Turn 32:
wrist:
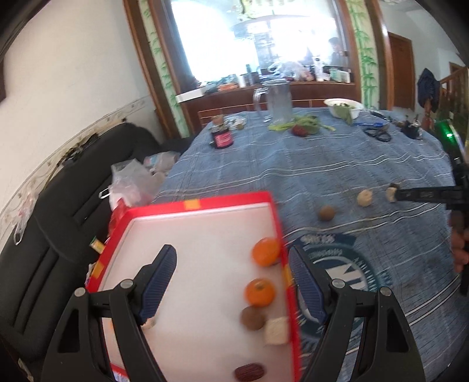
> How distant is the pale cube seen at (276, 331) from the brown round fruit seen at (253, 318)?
2.6cm
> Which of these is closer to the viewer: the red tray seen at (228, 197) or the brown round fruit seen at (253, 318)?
the brown round fruit
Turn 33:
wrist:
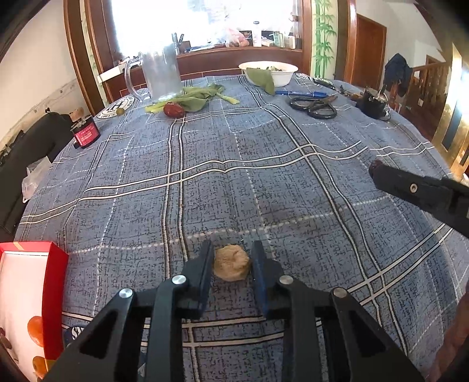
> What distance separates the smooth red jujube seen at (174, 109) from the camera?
28.2cm
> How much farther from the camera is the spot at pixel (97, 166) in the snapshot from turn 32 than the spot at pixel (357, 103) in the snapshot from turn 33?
53.5cm
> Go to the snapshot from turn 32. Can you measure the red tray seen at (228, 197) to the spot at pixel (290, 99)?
40.7cm
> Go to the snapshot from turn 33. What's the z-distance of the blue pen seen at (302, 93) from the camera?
33.1cm
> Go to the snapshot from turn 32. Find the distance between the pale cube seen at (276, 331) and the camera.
12.5cm
